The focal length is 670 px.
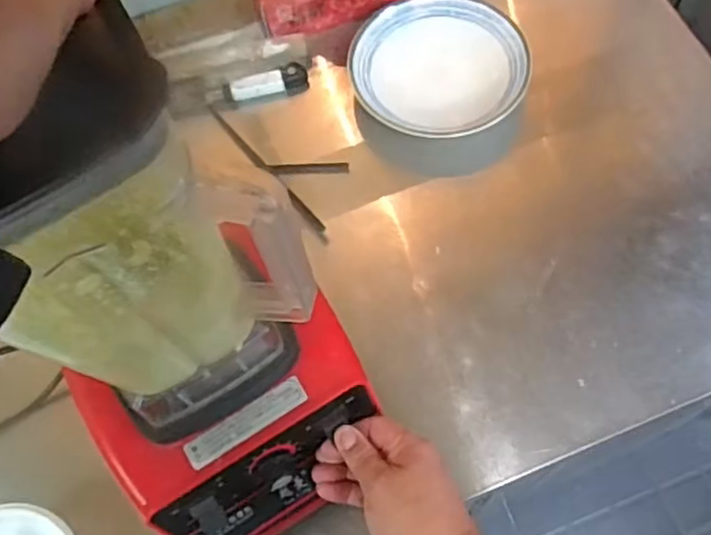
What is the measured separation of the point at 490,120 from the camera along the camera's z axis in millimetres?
724

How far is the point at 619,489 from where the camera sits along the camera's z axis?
1262mm

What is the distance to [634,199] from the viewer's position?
69.9cm

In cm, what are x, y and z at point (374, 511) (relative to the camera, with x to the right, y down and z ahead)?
(1.3, 16.0, 43.3)

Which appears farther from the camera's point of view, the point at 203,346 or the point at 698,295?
the point at 698,295

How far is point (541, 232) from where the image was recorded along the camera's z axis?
681 mm

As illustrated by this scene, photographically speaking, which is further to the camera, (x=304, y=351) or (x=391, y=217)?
(x=391, y=217)

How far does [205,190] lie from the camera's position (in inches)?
11.46

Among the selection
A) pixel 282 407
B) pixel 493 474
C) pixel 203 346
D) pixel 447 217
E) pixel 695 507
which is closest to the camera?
pixel 203 346

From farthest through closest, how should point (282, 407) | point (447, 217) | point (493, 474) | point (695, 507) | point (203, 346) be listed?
point (695, 507) → point (447, 217) → point (493, 474) → point (282, 407) → point (203, 346)

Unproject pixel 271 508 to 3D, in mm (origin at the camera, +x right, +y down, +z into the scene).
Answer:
(-64, 185, 512)

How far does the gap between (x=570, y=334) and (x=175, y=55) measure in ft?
1.846

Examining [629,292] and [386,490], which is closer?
[386,490]

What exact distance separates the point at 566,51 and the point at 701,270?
295 millimetres

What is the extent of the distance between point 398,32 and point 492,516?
931mm

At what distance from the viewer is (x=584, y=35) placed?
77.4cm

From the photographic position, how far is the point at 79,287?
29.3 cm

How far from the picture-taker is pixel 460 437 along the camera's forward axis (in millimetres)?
619

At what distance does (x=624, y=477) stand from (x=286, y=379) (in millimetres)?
1028

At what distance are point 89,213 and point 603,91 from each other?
64.1cm

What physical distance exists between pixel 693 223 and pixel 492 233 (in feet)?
0.702

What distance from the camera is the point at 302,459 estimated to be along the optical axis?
19.64 inches

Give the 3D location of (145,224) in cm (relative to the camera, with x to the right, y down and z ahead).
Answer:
(-8.5, -1.7, 28.0)
